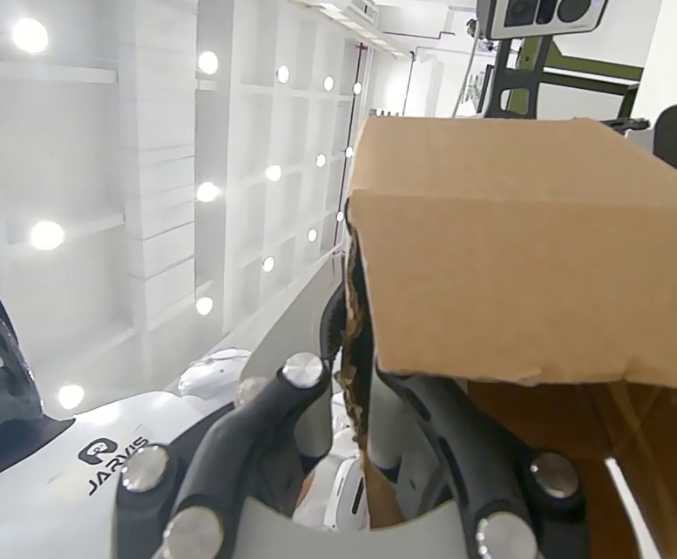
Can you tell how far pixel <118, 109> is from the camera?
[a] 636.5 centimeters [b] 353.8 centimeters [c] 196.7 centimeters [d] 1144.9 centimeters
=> b
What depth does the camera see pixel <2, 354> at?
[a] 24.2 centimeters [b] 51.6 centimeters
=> b
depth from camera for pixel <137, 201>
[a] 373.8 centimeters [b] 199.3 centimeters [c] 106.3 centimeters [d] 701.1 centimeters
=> a
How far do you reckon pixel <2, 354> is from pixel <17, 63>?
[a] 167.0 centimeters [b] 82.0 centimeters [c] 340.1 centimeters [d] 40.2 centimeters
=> c
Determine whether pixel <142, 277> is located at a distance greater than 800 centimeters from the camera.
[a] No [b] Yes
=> a
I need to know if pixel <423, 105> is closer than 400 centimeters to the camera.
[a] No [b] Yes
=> a
